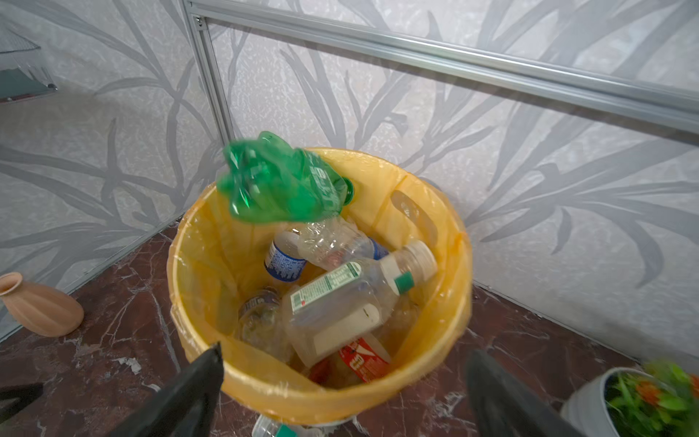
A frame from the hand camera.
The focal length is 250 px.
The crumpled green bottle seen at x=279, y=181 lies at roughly 25 centimeters from the camera.
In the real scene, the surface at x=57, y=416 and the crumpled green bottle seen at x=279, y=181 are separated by 48 centimeters, point to point.
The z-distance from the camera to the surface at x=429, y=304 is 25 centimeters.
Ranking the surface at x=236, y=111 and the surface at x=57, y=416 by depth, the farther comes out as the surface at x=236, y=111.
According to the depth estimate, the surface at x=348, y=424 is 37 centimeters from the camera.
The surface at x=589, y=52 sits 30 centimeters from the camera.
